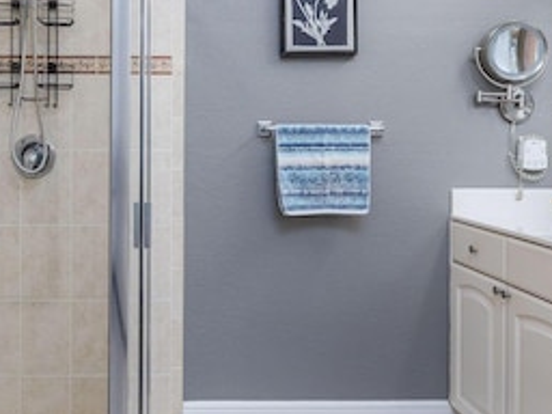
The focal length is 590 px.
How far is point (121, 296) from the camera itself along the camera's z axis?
101cm

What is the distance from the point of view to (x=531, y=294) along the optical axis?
191 centimetres

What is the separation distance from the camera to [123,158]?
3.12 feet

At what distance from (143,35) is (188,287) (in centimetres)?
107

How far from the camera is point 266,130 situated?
7.23ft

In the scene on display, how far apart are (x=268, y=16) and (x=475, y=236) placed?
107cm

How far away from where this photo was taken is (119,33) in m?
0.92

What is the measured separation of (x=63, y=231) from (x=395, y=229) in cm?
138

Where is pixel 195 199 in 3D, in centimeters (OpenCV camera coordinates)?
(-32, -4, 220)

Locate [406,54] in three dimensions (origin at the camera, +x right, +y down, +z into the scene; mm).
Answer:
(471, -588, 2303)

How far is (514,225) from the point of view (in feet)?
7.64

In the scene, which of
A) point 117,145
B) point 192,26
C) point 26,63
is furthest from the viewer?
point 192,26

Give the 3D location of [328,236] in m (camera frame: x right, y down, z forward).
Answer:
(0.17, 0.10, 2.32)

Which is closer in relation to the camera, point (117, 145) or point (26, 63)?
point (117, 145)

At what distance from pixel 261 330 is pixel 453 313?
28.0 inches

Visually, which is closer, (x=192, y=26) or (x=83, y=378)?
(x=83, y=378)

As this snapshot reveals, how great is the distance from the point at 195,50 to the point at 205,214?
62 centimetres

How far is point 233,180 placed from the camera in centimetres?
222

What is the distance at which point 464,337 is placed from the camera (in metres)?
2.31

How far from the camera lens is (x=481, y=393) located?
221 centimetres

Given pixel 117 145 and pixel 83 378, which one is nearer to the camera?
pixel 117 145

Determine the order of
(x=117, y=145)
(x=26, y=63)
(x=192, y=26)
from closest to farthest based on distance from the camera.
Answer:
(x=117, y=145)
(x=26, y=63)
(x=192, y=26)

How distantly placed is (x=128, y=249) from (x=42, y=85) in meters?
0.54
